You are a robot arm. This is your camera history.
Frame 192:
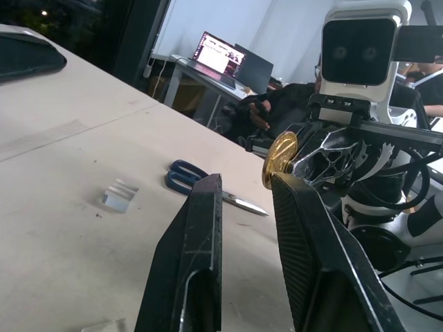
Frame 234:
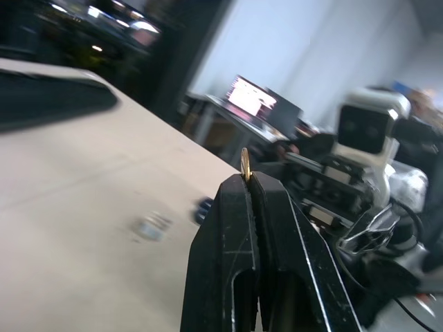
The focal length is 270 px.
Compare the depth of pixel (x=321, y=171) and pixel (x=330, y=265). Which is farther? pixel (x=321, y=171)
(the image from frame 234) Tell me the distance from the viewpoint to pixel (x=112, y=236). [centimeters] 30.2
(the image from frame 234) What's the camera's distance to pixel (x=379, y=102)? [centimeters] 20.9
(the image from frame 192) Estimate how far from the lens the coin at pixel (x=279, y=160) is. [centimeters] 11.8
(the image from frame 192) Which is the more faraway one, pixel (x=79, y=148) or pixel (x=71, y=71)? pixel (x=71, y=71)
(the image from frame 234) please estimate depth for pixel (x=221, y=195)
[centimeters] 7.4
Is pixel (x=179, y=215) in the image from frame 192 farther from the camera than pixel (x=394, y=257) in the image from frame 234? no
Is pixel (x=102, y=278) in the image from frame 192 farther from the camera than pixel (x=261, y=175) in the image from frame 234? yes
